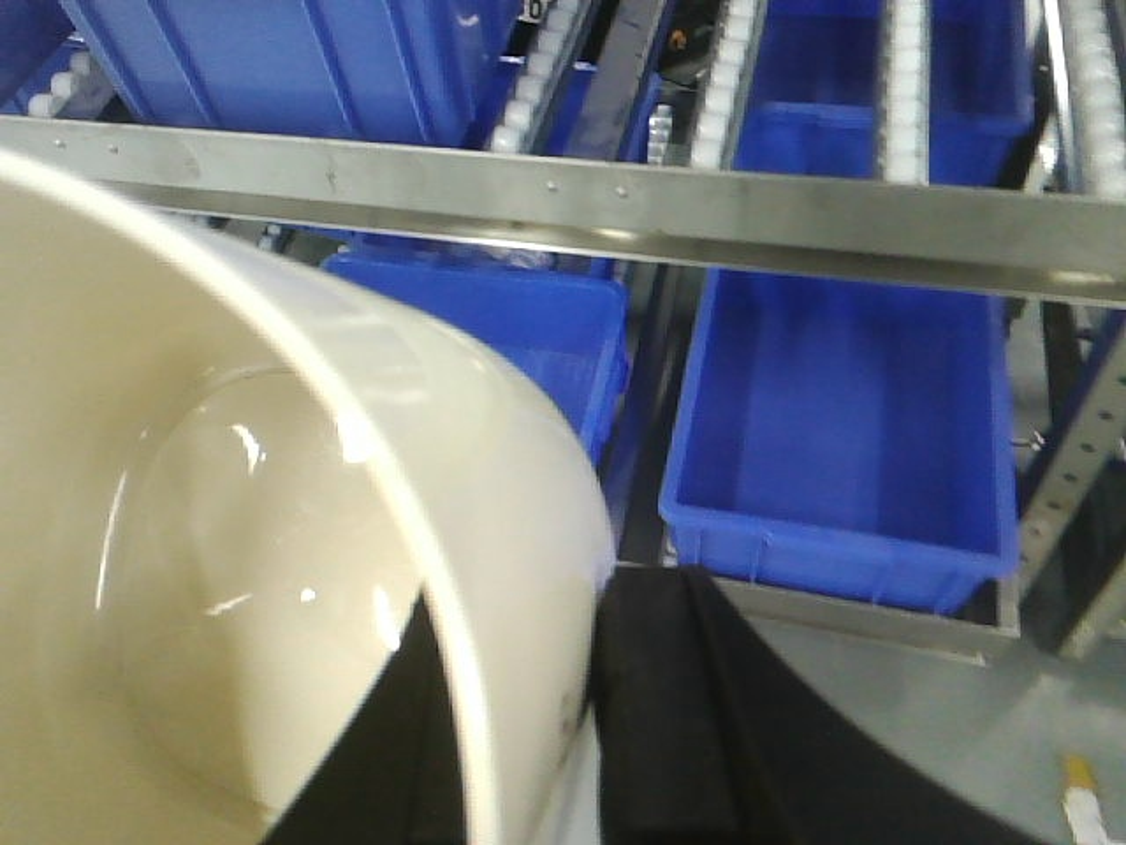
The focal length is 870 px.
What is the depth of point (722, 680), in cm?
8.5
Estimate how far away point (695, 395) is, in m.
1.130
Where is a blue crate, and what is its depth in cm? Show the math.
Location: (326, 69)
Opposite edges: (108, 73), (489, 73)
Size in the image = 489 − 108 = 381 px
Real size ≈ 29.4 cm
Depth = focal length × real size / size in the image = 870 × 29.4 / 381 = 67.1 cm
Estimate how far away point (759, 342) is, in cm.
128.0
